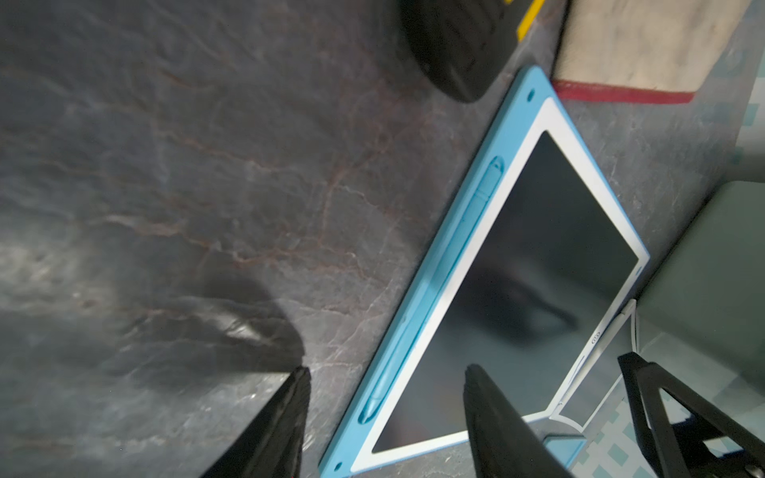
> TCP to the stylus at pixel (474,211), side/vertical/depth components in cm?
Right 3.6 cm / up 4.6 cm / forward 3.9 cm.
> Sideways move to line up with the tablet at pixel (535,261), please. (in cm)
Right 8.2 cm.
> Does the TCP fall short of the tablet at pixel (535,261) after 3.7 cm along its heading? Answer yes or no.
Yes.
